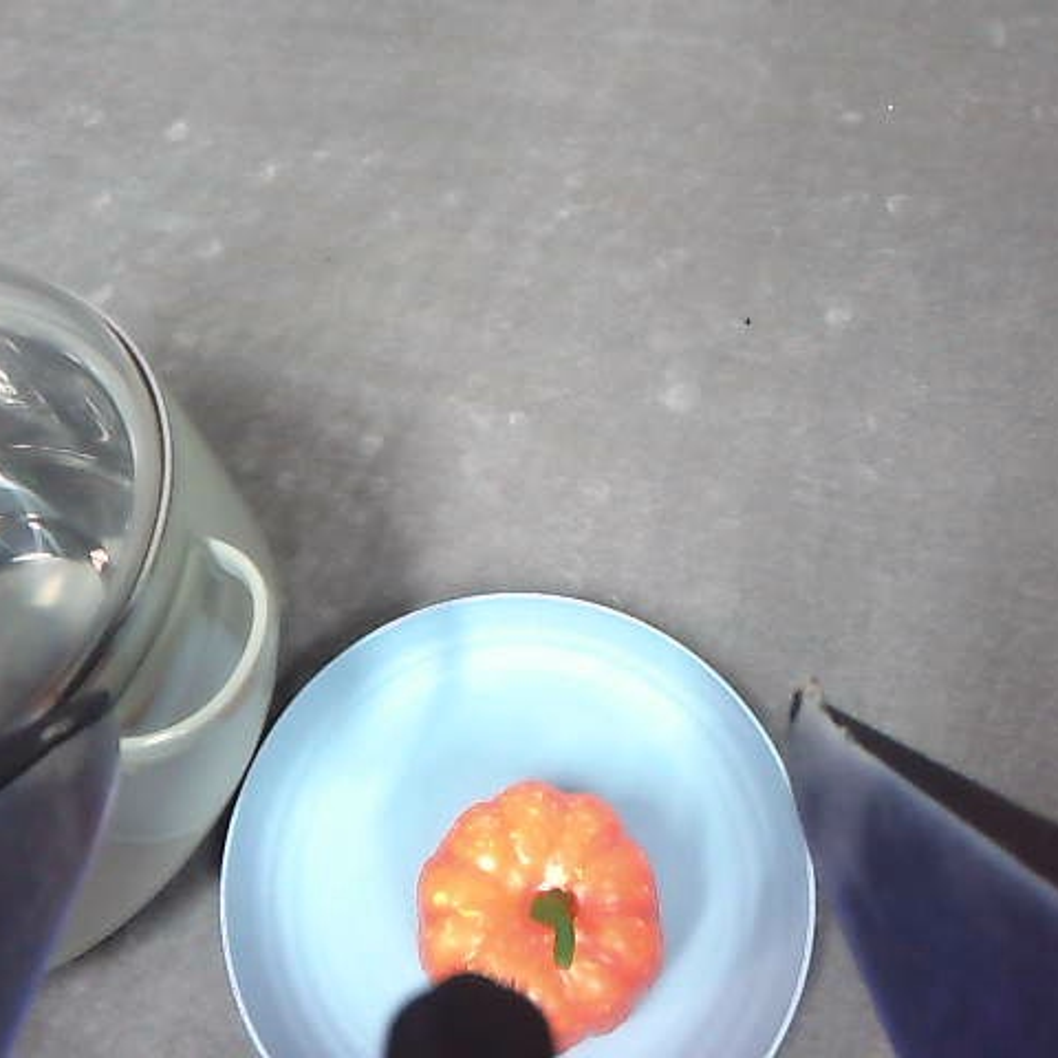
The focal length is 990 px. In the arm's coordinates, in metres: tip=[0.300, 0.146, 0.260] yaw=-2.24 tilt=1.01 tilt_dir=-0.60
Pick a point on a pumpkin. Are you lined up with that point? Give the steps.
Pumpkin: at (536, 909)
Where the gripper would land, going straight down: (516, 1003)
Error right in the picture ≈ 0.008 m
Error up in the picture ≈ 0.024 m
Picture right, in the arm's axes = (cos(yaw), sin(yaw)) = (cos(-2.24), sin(-2.24)) = (-0.620, -0.784)
Picture up, in the arm's axes = (-sin(yaw), cos(yaw)) = (0.784, -0.620)
Move = error right × picture right + error up × picture up = 0.008 × (-0.620, -0.784) + 0.024 × (0.784, -0.620) = (0.014, -0.021) m
Goal = tip + move = (0.300, 0.146) + (0.014, -0.021) = (0.314, 0.125) m
Distance to move = √(0.014² + (-0.021)²) = 0.025 m
Lined up (within 0.02 m)? 0.025 ≥ 0.02, so no
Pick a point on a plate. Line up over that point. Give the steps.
Plate: at (371, 816)
Where the gripper would land, going straight down: (516, 1003)
Error right in the picture ≈ -0.054 m
Error up in the picture ≈ 0.073 m
Picture right, in the arm's axes = (cos(yaw), sin(yaw)) = (cos(-2.24), sin(-2.24)) = (-0.620, -0.784)
Picture up, in the arm's axes = (-sin(yaw), cos(yaw)) = (0.784, -0.620)
Move = error right × picture right + error up × picture up = -0.054 × (-0.620, -0.784) + 0.073 × (0.784, -0.620) = (0.091, -0.003) m
Goal = tip + move = (0.300, 0.146) + (0.091, -0.003) = (0.391, 0.143) m
Distance to move = √(0.091² + (-0.003)²) = 0.091 m
Lined up before the move (within 0.02 m)? 0.091 ≥ 0.02, so no
